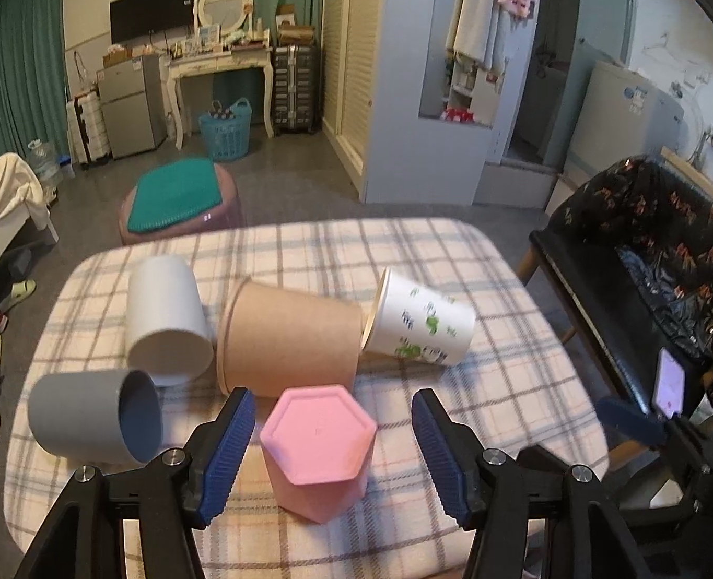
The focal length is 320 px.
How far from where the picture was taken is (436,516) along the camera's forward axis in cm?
18.0

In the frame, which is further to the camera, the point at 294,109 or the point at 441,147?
the point at 294,109

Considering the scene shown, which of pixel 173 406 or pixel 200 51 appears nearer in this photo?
pixel 173 406

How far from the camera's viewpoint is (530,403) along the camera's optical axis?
0.250 meters

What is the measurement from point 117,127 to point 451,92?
233.3 cm

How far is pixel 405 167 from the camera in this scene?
4.527 feet

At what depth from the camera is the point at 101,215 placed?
132.6 centimetres

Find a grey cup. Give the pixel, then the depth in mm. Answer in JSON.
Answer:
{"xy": [93, 419], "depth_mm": 138}

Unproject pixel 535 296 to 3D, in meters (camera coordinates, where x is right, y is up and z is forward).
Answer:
(0.735, -0.018, 1.172)

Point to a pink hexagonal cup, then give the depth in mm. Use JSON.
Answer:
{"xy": [318, 443], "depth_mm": 127}

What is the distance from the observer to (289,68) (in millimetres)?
1807

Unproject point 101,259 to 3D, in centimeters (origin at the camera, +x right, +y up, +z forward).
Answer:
(-34.3, 4.9, 33.5)

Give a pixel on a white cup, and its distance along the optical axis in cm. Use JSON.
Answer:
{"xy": [167, 320], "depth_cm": 19.7}

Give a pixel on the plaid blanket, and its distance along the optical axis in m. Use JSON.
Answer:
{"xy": [501, 399], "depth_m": 0.252}

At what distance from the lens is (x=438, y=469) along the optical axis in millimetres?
83

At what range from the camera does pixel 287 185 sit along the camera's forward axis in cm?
158.6

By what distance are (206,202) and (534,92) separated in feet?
9.025

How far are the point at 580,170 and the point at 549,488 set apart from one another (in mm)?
1936

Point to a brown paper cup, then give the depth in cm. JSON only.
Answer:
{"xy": [287, 341], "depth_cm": 18.9}

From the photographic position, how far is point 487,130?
1311 millimetres

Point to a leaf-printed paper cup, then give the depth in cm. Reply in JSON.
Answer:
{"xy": [423, 326], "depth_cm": 23.7}

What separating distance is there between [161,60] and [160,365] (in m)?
2.778

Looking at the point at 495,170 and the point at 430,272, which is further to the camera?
the point at 495,170
